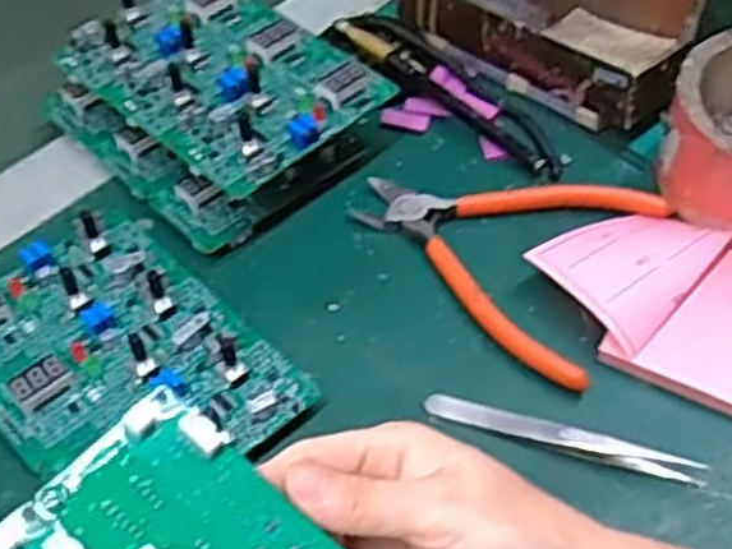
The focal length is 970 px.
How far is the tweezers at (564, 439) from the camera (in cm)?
39.5
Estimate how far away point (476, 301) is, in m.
0.458
